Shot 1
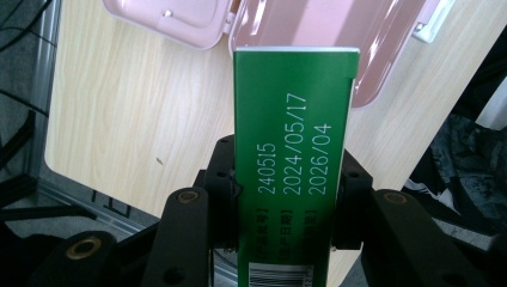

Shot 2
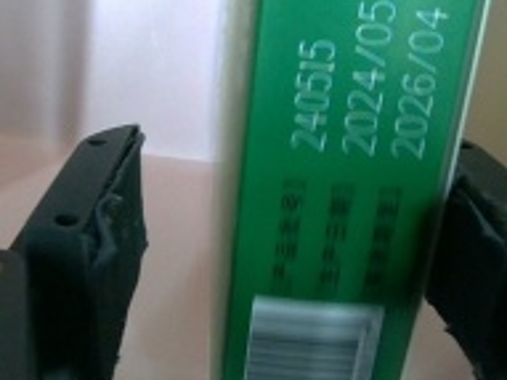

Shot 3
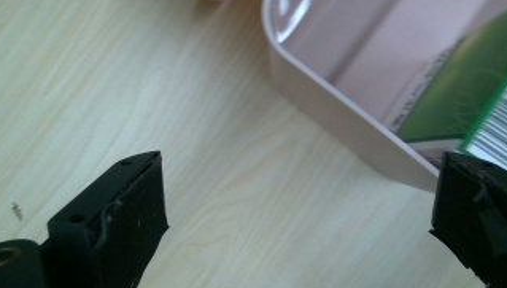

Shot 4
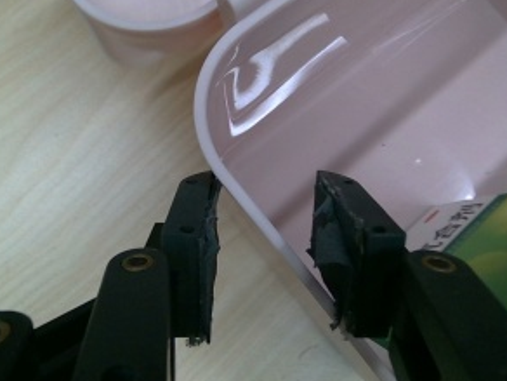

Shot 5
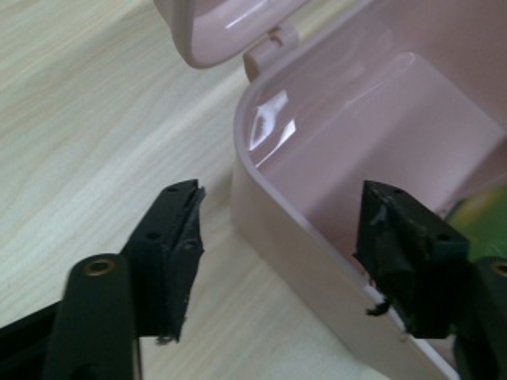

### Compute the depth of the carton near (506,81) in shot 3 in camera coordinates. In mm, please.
around 133 mm

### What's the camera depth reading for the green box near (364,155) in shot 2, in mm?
around 79 mm

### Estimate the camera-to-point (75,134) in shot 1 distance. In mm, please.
around 466 mm

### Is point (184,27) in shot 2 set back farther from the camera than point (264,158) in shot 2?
yes

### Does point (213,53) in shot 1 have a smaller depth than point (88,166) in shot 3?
no

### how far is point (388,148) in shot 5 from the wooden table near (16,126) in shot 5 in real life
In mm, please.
around 264 mm

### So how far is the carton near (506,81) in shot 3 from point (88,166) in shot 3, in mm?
around 286 mm

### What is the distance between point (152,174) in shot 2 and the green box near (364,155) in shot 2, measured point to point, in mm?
around 151 mm

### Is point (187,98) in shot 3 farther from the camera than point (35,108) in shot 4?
yes

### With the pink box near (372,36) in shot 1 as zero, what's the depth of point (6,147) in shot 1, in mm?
around 774 mm

